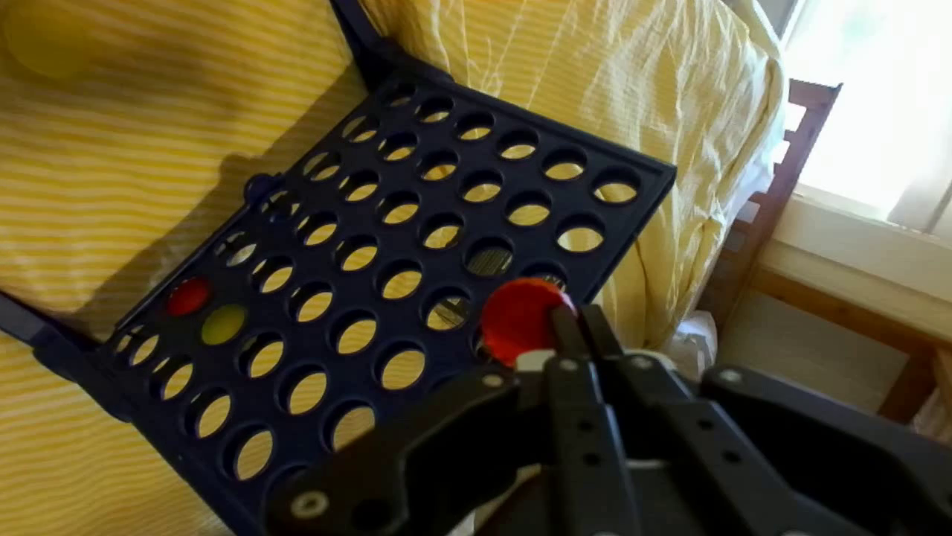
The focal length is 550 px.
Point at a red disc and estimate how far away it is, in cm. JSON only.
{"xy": [188, 296], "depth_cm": 29.5}
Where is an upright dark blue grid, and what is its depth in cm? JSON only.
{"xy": [399, 243], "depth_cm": 28.8}
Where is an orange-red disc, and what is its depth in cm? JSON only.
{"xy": [518, 319], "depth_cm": 17.1}
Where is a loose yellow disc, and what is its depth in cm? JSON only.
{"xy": [48, 36], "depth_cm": 24.6}
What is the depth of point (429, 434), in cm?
10.1
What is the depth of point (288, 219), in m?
0.31
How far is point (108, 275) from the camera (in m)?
0.31
